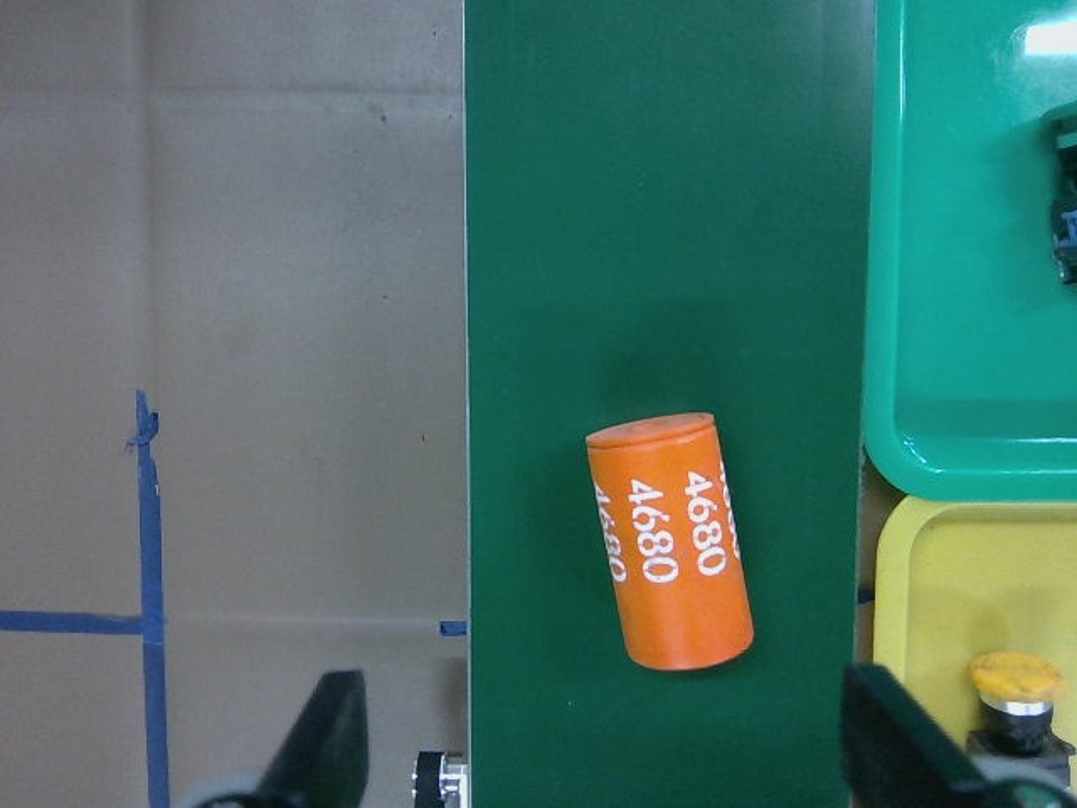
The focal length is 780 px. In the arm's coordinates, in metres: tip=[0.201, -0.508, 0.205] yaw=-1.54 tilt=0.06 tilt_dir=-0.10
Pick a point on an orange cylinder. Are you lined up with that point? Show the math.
Orange cylinder: at (657, 467)
Spot straight below the gripper: (573, 546)
Gap right in the image ≈ 0.026 m
Gap up in the image ≈ 0.033 m
Image right, in the arm's axes = (cos(yaw), sin(yaw)) = (cos(-1.54), sin(-1.54)) = (0.031, -1.000)
Image up, in the arm's axes = (-sin(yaw), cos(yaw)) = (1.000, 0.031)
Move = gap right × image right + gap up × image up = 0.026 × (0.031, -1.000) + 0.033 × (1.000, 0.031) = (0.034, -0.025) m
New position = tip + move = (0.201, -0.508) + (0.034, -0.025) = (0.235, -0.533) m
Length of the move = √(0.034² + (-0.025)²) = 0.042 m
Lined up (within 0.02 m)? 0.042 ≥ 0.02, so no
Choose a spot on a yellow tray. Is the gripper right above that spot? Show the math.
Yellow tray: at (973, 579)
Spot straight below the gripper: (573, 546)
Gap right in the image ≈ 0.191 m
Gap up in the image ≈ -0.036 m
Image right, in the arm's axes = (cos(yaw), sin(yaw)) = (cos(-1.54), sin(-1.54)) = (0.031, -1.000)
Image up, in the arm's axes = (-sin(yaw), cos(yaw)) = (1.000, 0.031)
Move = gap right × image right + gap up × image up = 0.191 × (0.031, -1.000) + (-0.036) × (1.000, 0.031) = (-0.030, -0.192) m
New position = tip + move = (0.201, -0.508) + (-0.030, -0.192) = (0.171, -0.700) m
Length of the move = √((-0.030)² + (-0.192)²) = 0.194 m
Lined up (within 0.02 m)? 0.194 ≥ 0.02, so no
